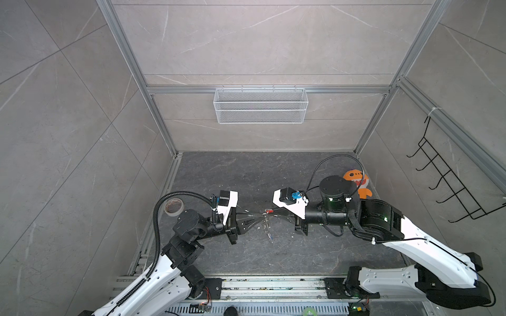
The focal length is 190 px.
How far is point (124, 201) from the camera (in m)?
0.806
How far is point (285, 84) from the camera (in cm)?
92.5
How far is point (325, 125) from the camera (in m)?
1.110
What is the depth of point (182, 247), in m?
0.508
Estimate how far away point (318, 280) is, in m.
0.783
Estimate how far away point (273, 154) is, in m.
1.225
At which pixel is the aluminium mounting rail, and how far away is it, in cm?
(269, 295), 73.9 cm
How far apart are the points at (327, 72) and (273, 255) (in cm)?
85.9
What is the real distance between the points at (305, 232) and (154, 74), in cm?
93.9
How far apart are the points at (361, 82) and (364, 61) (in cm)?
9.1
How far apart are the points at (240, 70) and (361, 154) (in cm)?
91.5
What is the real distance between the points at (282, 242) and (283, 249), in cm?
3.2
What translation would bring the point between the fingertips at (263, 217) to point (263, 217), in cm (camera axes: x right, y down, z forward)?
-0.2, 0.0, -0.4
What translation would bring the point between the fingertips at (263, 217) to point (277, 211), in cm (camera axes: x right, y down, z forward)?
3.5, -2.5, -4.0
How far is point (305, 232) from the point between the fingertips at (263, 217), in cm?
12.3
